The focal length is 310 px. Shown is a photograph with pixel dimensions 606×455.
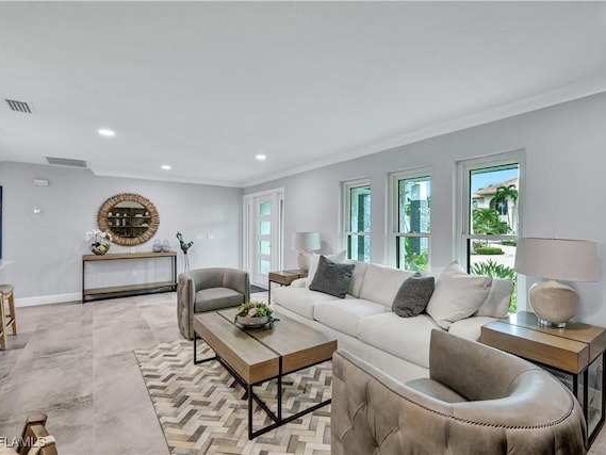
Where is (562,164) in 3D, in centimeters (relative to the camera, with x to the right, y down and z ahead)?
(203, -49, 238)

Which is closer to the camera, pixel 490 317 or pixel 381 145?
pixel 490 317

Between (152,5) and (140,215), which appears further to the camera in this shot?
(140,215)

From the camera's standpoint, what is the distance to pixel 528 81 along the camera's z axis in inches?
87.7

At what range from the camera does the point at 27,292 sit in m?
5.26

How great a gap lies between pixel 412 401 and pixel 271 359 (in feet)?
3.87

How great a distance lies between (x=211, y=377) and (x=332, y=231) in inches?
104

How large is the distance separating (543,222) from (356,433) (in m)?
2.30

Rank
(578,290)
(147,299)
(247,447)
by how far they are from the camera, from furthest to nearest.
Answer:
(147,299) > (578,290) > (247,447)

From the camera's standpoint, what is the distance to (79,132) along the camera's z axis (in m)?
3.53

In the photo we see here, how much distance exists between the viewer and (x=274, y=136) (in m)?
3.67

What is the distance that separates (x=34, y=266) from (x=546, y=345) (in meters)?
6.82

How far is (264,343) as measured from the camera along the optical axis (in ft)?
7.55

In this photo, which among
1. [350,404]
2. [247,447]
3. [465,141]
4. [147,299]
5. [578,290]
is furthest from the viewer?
[147,299]

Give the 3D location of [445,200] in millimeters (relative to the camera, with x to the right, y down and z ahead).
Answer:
(1485, -276, 3214)

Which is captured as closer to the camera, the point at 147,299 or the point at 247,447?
the point at 247,447

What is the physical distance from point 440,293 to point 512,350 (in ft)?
2.36

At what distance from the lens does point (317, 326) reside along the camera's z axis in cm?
333

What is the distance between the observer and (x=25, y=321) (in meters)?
4.38

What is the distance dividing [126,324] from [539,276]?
15.0 ft

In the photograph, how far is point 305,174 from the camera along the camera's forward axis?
5.29 meters

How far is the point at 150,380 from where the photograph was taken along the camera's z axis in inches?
105

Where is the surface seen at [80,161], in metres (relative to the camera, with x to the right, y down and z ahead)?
(-3.43, -1.02, 4.97)
